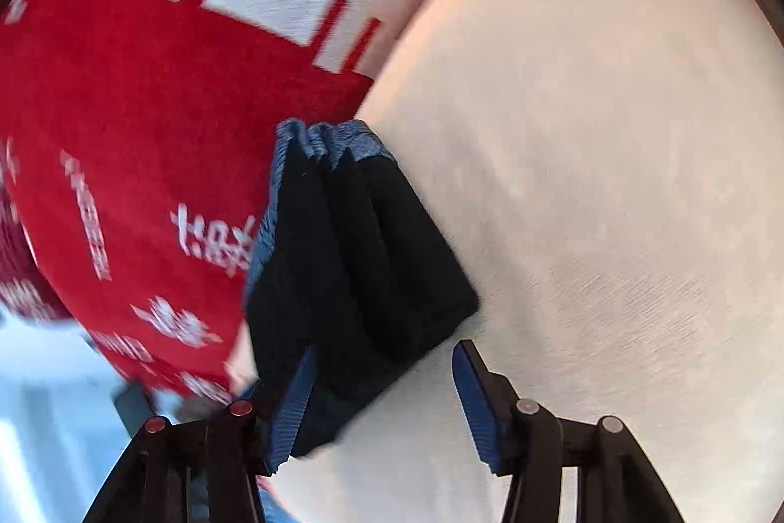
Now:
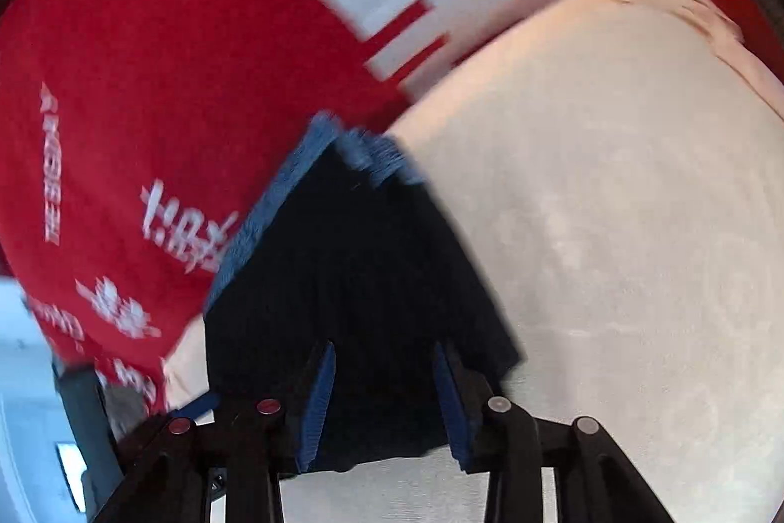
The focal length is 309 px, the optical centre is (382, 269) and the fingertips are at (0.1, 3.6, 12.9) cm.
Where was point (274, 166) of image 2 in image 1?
[271, 169]
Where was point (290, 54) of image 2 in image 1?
[248, 77]
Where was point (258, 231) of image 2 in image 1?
[269, 226]
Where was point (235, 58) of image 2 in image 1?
[206, 93]
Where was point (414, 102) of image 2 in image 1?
[376, 79]
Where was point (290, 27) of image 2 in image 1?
[239, 56]
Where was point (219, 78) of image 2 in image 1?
[201, 112]
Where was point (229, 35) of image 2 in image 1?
[194, 77]
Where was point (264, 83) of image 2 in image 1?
[238, 106]
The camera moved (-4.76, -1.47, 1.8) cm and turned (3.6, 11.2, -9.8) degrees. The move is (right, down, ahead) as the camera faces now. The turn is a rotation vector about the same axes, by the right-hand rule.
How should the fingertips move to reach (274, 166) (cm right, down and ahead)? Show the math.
In image 1: (271, 169)
Lens distortion: small
With the camera's turn undone = (271, 169) rotated by (-3.6, -11.2, 9.8) degrees = (219, 158)
Shift in x = 219 − 274 = -55 px
Pixels from centre = 219 − 382 = -163 px
Depth = (focal length × move right − pixels from centre × move ahead) / shift = (309 × (-4.76) − (-163) × 1.8) / (-55) = (-1470.84 − (-293.4)) / (-55) = -1177.44 / (-55) = 21.4 cm
Right of the camera ≈ -8.3 cm
Down from the camera ≈ -7.8 cm
From the fingertips = (right, down, depth) − fingertips = (-8.3, -7.8, 21.4) − (0.1, 3.6, 12.9) = (-8.4, -11.4, 8.5) cm
If I closed now, would that point be between the fingertips? no
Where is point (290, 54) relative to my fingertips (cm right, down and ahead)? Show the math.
In image 1: (248, 77)
Lens distortion: too large to triangulate
Depth by eye ≈ 14.1 cm
Right of the camera ≈ -5.4 cm
Down from the camera ≈ -12.5 cm
From the fingertips = (right, down, depth) − fingertips = (-5.4, -12.5, 14.1) − (0.1, 3.6, 12.9) = (-5.5, -16.1, 1.2) cm
If I closed now, would that point be between the fingertips? no
